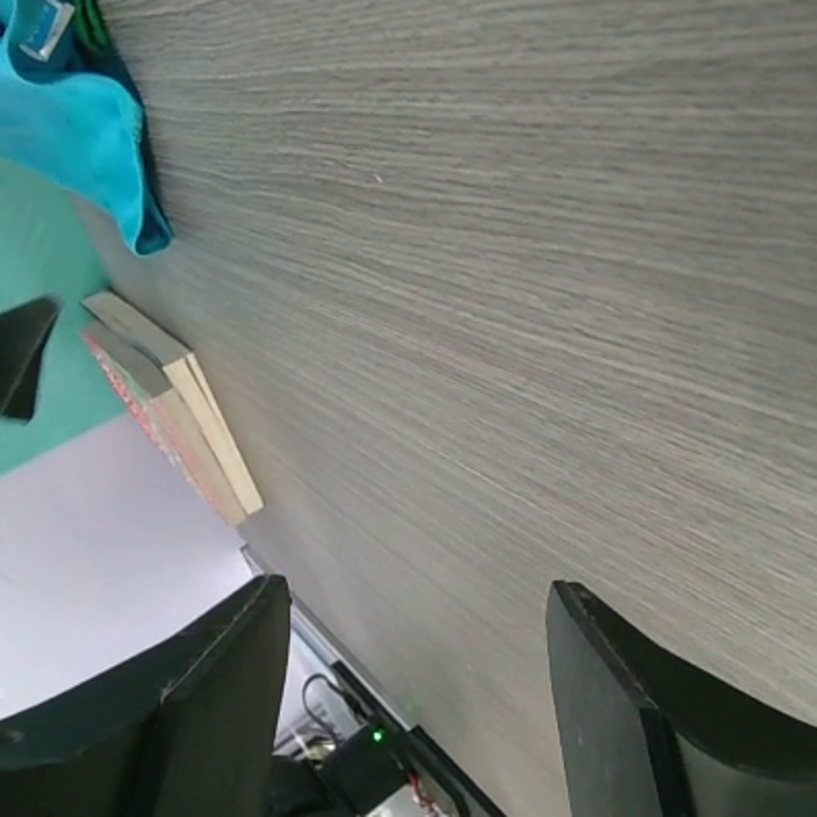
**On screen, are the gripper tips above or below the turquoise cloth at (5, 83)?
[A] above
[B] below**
[B] below

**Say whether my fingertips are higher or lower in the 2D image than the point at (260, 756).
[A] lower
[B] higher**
[B] higher

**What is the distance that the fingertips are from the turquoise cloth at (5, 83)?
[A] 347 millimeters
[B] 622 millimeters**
[A] 347 millimeters

